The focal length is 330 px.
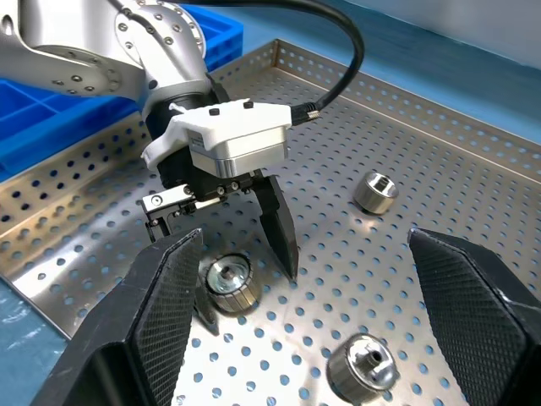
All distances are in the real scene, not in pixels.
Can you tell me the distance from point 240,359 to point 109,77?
0.636 feet

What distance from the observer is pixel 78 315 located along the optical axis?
0.220 metres

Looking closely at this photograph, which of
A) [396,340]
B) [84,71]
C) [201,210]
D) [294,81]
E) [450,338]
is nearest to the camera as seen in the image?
[450,338]

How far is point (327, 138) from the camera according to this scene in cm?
37.6

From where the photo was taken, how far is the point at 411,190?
335 mm

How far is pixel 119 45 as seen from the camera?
0.187m

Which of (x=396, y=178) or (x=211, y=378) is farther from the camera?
(x=396, y=178)

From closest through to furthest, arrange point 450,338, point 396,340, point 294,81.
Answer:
point 450,338 → point 396,340 → point 294,81

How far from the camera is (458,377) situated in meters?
0.076

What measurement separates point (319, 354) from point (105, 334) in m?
0.194

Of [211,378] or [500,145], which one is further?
[500,145]

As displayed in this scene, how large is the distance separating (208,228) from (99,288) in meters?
0.091

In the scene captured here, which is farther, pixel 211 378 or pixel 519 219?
pixel 519 219

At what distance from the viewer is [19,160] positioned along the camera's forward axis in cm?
23.6

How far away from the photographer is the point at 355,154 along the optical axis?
36.4cm

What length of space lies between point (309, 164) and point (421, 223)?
0.396ft

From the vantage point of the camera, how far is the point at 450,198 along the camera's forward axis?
33.3cm

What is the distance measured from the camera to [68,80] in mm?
190

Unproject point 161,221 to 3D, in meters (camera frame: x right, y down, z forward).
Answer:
(-0.063, 0.011, 0.201)

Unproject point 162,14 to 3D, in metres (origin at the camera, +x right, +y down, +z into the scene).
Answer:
(-0.063, -0.115, 0.200)

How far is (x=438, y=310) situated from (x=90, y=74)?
20.8 centimetres

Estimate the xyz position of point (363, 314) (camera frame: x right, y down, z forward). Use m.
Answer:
(0.071, 0.082, 0.244)

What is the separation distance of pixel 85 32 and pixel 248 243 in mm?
178
